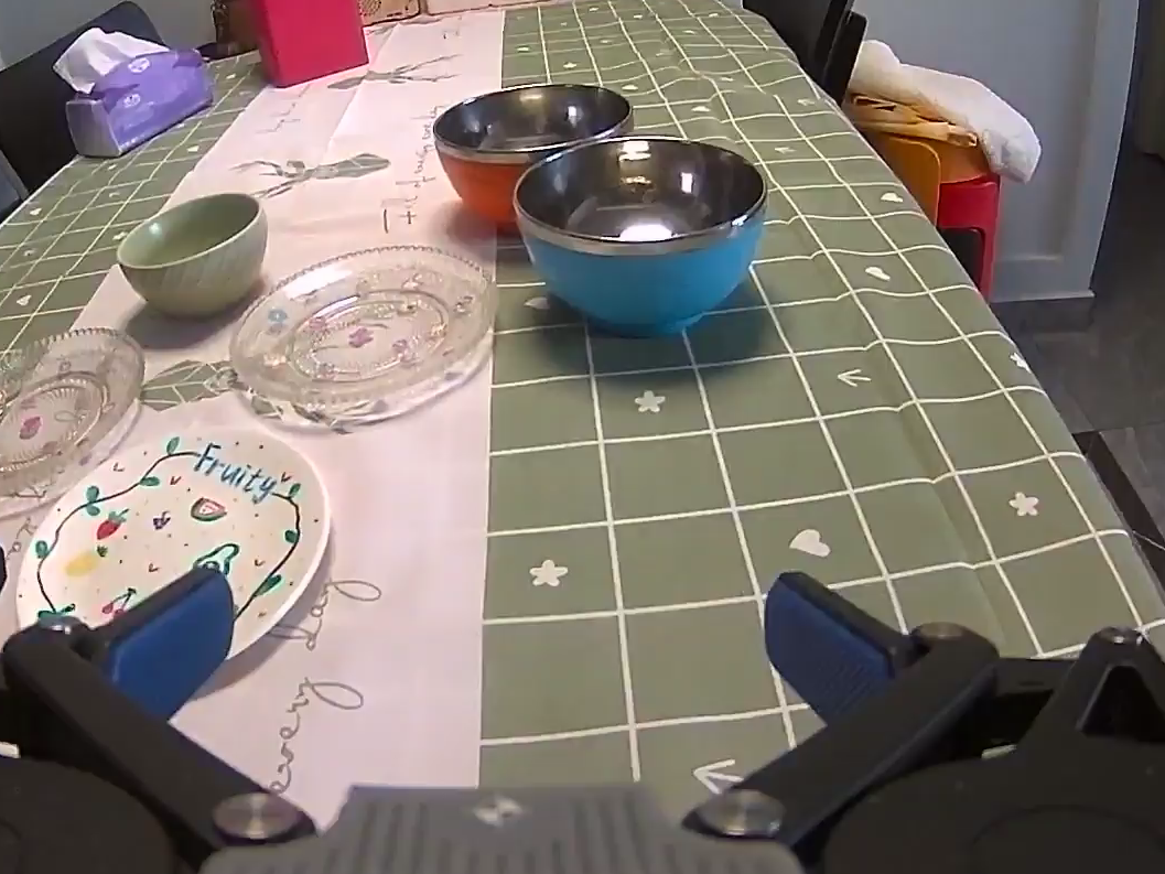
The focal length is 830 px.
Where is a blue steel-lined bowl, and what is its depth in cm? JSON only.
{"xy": [615, 257], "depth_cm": 36.4}
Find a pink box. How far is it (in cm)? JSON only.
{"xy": [309, 19], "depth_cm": 89.5}
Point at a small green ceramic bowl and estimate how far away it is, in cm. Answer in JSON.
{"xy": [193, 262], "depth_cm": 45.0}
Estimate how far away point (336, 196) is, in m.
0.623
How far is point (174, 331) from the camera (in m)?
0.493
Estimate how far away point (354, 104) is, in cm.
81.0
